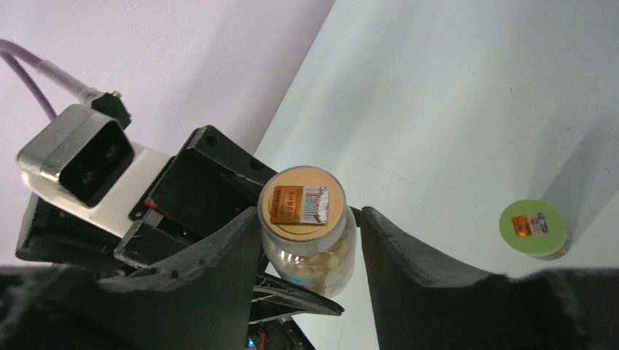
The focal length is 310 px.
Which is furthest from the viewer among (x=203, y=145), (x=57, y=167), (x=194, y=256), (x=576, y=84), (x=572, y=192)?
(x=576, y=84)

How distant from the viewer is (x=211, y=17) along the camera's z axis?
1.993 ft

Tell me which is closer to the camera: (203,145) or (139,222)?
(139,222)

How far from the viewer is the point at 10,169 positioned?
0.526 meters

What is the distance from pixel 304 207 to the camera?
12.4 centimetres

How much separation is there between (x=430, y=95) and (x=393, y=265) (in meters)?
0.467

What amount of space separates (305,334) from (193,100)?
1.660 ft

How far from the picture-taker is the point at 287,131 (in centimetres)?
69.3

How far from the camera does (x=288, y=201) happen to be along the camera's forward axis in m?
0.127

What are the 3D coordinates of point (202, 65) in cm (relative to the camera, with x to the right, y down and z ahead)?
(-22.4, -22.6, 63.9)

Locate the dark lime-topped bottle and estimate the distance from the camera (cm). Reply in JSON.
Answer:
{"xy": [533, 228], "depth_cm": 27.4}

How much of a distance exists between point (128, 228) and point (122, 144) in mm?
50

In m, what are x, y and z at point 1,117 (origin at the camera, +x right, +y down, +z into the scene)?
(-0.489, -0.094, 0.491)

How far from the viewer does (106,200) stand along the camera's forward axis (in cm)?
18.0

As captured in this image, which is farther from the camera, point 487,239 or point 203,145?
point 487,239

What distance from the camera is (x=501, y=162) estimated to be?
15.77 inches

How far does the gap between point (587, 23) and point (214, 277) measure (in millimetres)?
515

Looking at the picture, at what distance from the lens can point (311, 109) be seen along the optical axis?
2.169 ft
